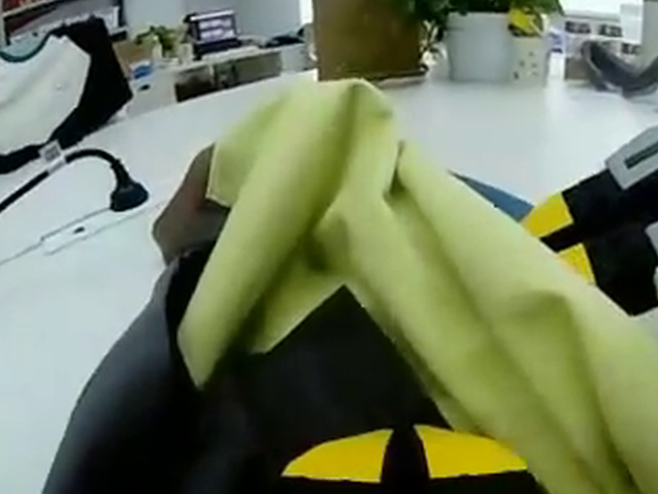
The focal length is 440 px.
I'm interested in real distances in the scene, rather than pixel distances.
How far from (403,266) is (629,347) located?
0.248 feet

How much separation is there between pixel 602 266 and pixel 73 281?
11.60 inches

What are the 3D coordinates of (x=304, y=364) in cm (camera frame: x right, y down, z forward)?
(-0.9, 3.8, 13.8)

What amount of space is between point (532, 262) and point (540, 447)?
0.047 meters

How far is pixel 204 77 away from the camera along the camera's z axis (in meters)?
3.389

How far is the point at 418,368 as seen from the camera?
131 millimetres

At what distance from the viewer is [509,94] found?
0.596 metres

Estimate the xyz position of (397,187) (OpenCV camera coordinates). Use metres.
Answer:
(0.025, -0.022, 0.160)

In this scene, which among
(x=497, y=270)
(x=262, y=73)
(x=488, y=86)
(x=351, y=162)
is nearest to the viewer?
(x=497, y=270)

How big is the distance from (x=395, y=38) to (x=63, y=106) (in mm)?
714

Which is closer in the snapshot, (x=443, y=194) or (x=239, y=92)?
(x=443, y=194)

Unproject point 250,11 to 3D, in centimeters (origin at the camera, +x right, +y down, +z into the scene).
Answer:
(-102.8, -271.5, 454.2)

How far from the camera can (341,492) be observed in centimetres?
7.6

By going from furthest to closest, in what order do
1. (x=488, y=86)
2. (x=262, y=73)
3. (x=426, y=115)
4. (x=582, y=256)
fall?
(x=262, y=73) → (x=488, y=86) → (x=426, y=115) → (x=582, y=256)

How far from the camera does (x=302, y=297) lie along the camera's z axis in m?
0.159

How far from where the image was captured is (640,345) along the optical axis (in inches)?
3.04

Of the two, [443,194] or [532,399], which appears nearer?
[532,399]

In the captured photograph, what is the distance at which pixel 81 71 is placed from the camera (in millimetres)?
804

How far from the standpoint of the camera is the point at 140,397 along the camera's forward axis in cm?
10.7

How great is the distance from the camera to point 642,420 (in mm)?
71

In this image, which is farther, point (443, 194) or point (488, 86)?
point (488, 86)

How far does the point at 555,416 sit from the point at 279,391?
0.083 m

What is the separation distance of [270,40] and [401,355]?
3467mm
